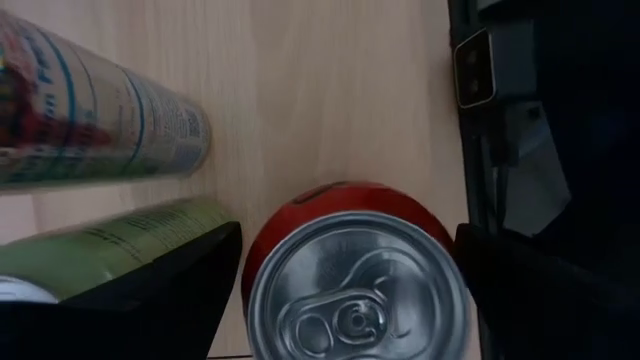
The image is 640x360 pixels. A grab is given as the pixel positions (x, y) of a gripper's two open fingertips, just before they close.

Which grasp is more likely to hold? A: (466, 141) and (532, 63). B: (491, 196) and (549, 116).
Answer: A

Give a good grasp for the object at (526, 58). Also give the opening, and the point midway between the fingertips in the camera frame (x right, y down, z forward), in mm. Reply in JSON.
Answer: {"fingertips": [[452, 133], [552, 70]], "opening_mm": 78, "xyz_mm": [122, -55, 219]}

